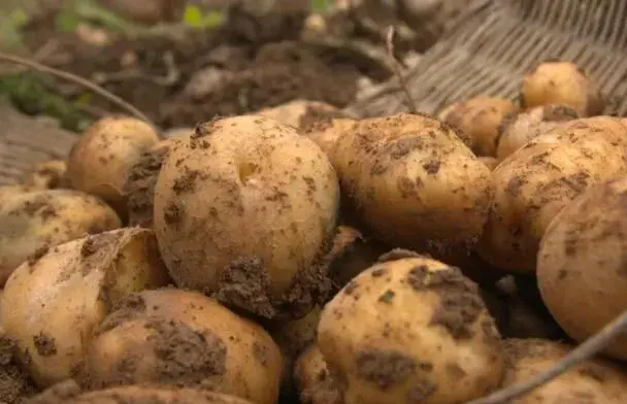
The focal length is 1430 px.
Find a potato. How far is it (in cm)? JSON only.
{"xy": [250, 204], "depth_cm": 47.3}
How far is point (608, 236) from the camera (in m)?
0.431
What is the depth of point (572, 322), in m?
0.443
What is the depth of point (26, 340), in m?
0.496
